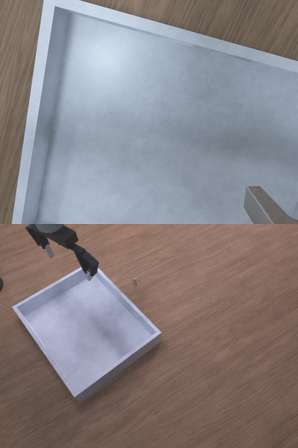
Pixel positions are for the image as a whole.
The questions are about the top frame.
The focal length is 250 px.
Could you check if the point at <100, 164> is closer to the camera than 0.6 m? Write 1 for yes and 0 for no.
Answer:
1
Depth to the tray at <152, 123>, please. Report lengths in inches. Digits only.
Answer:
9.1
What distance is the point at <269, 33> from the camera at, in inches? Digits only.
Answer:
8.6
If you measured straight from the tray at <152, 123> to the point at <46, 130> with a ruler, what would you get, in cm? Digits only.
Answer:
9.4
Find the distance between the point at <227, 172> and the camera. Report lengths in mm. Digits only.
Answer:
247
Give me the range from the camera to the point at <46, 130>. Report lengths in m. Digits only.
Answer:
0.215
